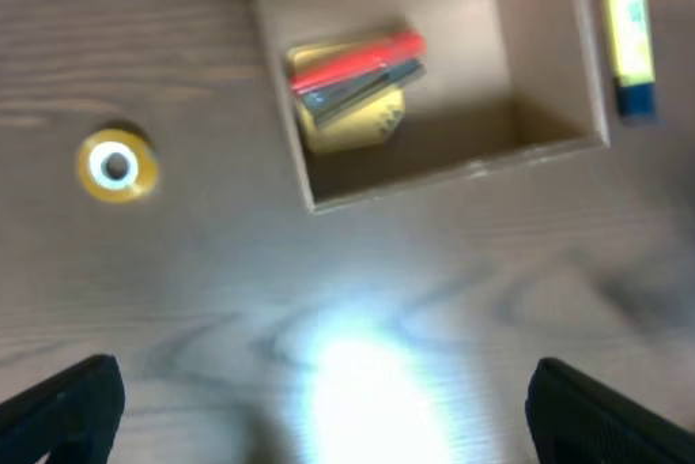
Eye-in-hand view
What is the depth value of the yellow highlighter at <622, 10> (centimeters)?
34.6 centimeters.
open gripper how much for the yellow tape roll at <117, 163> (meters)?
0.059 meters.
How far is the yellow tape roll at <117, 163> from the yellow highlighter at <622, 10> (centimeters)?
42.1 centimeters.
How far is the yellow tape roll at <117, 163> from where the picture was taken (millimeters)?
355 millimeters.
